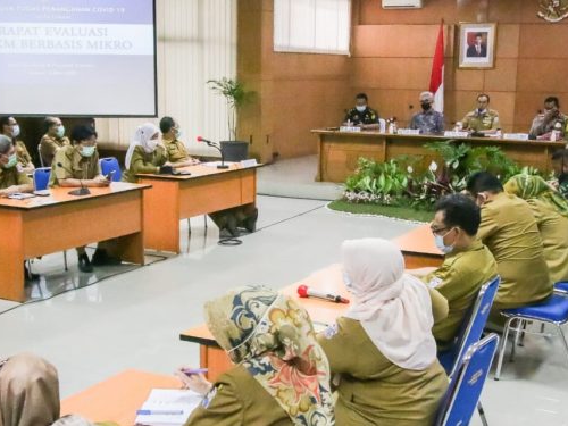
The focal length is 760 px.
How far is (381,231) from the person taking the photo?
7.78 metres

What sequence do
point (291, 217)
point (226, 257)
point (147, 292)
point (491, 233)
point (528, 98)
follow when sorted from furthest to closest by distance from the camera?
point (528, 98) > point (291, 217) > point (226, 257) > point (147, 292) > point (491, 233)

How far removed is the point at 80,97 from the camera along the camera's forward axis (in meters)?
9.71

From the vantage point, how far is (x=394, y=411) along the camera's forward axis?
2.34 m

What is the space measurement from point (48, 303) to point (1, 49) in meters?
5.31

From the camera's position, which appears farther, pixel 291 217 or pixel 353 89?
pixel 353 89

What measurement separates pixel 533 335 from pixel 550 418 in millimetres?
1208

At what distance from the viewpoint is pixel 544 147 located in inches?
346

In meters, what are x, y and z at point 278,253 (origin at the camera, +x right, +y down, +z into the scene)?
(-0.05, 0.37, 6.81)

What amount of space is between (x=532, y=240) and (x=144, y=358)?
2230mm

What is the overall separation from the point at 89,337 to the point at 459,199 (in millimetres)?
2522

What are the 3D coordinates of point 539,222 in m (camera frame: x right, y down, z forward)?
(1.49, 0.05, 4.41)

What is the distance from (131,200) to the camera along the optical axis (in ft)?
20.3

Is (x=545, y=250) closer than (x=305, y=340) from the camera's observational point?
No

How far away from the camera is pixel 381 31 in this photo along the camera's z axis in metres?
13.5

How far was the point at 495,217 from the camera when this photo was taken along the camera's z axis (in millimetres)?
3937

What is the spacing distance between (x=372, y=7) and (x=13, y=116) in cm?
667

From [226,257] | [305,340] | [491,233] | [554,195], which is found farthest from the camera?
[226,257]

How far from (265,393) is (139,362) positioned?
261 centimetres

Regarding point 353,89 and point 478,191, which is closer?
point 478,191

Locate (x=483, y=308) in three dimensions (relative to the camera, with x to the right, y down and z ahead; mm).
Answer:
(812, 388, 3085)

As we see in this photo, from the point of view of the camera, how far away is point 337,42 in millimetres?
13369

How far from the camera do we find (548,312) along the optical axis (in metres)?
3.90
